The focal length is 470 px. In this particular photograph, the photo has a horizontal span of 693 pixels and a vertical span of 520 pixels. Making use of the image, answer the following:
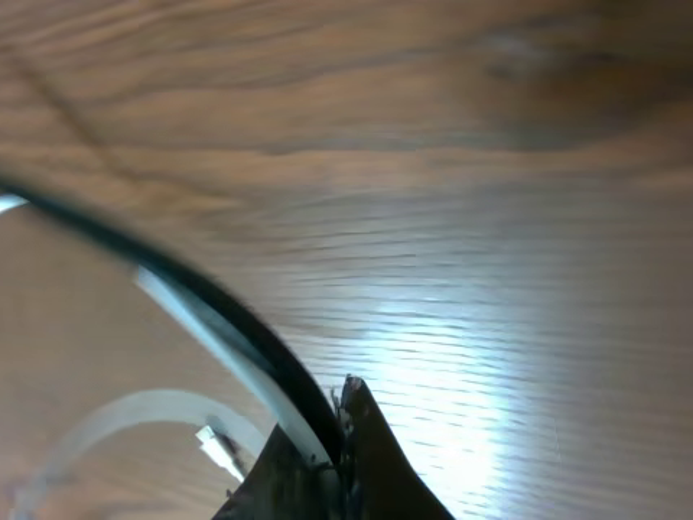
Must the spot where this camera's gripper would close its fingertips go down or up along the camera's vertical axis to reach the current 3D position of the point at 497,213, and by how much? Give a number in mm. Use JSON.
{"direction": "up", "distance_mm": 50}

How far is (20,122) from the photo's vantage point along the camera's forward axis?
0.232 m

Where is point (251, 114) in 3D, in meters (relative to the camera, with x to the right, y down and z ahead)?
(-0.038, -0.058, 0.185)

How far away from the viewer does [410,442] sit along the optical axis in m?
0.200

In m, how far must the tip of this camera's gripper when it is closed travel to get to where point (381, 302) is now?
0.096

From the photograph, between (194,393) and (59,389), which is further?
(59,389)

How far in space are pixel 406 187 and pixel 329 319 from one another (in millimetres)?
65

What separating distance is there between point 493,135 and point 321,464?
0.413 feet

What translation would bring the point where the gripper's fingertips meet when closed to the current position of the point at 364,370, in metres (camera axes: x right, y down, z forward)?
(0.013, 0.012, 0.104)

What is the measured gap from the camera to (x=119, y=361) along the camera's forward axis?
0.255 meters

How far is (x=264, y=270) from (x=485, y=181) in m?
0.098

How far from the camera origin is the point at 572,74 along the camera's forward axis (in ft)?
0.471

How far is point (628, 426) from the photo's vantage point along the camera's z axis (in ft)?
0.545

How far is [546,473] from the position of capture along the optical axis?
182 mm

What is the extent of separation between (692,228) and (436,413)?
10.8 centimetres

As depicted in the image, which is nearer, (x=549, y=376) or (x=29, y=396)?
(x=549, y=376)

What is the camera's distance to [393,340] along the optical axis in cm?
18.9

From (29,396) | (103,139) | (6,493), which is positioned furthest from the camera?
(6,493)

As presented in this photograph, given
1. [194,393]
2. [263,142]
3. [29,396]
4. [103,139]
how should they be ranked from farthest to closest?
[29,396]
[194,393]
[103,139]
[263,142]

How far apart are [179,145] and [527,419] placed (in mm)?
180

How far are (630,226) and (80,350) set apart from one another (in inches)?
10.94

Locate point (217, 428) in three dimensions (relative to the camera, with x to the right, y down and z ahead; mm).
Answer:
(-67, 88, 240)

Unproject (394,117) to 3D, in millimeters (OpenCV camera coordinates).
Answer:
(17, -50, 165)

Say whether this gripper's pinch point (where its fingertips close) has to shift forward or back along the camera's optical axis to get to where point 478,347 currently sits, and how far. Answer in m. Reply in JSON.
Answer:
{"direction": "forward", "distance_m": 0.083}

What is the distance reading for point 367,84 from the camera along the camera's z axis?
0.166 meters

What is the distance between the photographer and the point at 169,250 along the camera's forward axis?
0.720ft

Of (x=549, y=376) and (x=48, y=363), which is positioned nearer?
(x=549, y=376)
